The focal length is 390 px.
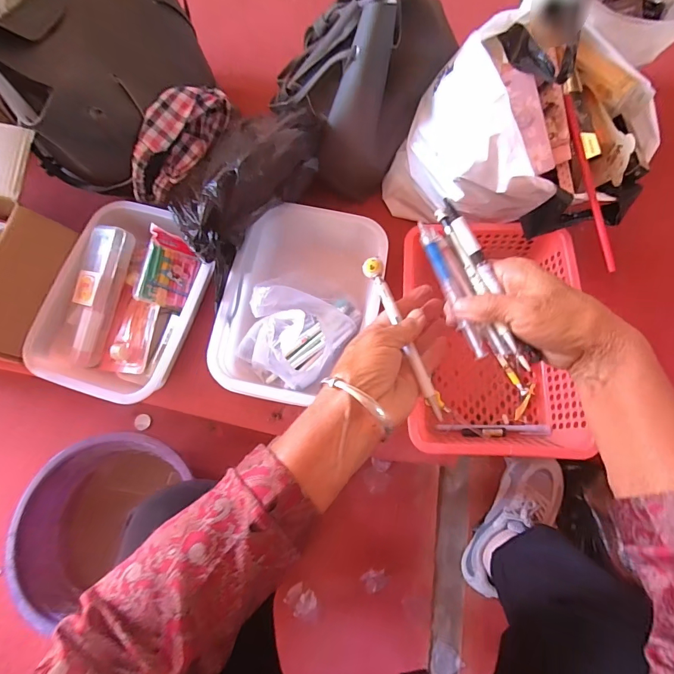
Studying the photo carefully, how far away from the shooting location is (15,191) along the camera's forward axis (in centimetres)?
59.7

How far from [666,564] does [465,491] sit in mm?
486

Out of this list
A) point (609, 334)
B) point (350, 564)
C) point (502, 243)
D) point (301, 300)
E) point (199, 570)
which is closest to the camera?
point (199, 570)

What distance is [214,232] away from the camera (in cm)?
52.9

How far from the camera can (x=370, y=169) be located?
0.627 m

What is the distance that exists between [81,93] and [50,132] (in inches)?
2.54

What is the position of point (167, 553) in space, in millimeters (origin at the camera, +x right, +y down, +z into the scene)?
(-101, 129, 234)

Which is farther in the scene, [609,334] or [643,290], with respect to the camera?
[643,290]

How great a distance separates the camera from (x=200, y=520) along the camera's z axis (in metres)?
0.245

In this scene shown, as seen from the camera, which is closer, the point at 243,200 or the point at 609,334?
the point at 609,334

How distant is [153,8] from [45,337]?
53.3 cm

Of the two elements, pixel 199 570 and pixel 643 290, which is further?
pixel 643 290

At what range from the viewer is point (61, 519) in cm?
68.8

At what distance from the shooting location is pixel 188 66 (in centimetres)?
65.6

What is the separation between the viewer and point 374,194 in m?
0.683

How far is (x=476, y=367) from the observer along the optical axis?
589 millimetres

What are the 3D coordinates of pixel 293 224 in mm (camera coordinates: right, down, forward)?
(-69, -177, 619)

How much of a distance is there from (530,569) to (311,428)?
394 millimetres

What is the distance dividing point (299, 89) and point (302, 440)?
1.858 feet

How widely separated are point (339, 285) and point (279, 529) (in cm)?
43.6

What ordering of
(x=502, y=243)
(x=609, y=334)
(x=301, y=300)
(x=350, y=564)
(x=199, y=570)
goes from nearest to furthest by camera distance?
(x=199, y=570)
(x=609, y=334)
(x=301, y=300)
(x=502, y=243)
(x=350, y=564)

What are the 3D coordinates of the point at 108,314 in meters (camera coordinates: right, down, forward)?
(-0.350, -0.035, 0.602)

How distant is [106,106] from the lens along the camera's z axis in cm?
52.6
